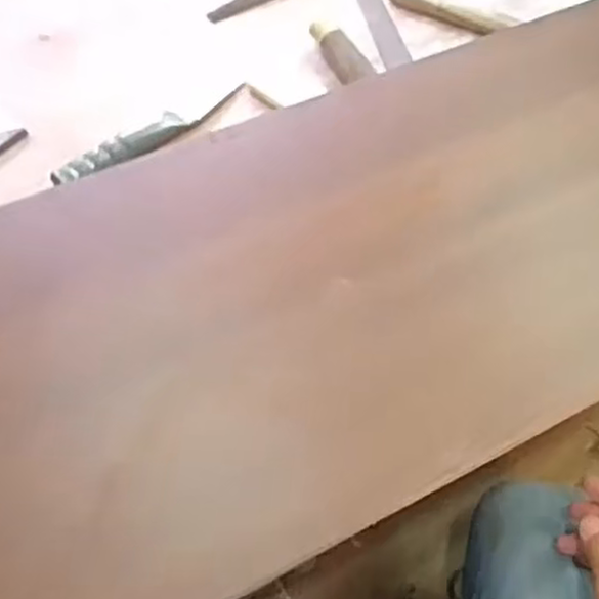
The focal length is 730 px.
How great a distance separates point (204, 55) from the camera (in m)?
0.762

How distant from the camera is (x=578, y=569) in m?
0.526

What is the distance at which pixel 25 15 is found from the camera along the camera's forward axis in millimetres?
825

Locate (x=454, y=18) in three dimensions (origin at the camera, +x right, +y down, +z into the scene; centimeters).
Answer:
(16.4, -29.2, 74.1)

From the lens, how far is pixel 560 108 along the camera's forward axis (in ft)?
1.909

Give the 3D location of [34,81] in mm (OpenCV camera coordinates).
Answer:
(-244, -210, 762)

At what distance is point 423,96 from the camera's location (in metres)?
0.614

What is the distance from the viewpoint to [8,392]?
0.537 m

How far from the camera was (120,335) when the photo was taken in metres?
0.546

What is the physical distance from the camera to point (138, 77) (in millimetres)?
756

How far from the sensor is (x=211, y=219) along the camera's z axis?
1.851ft
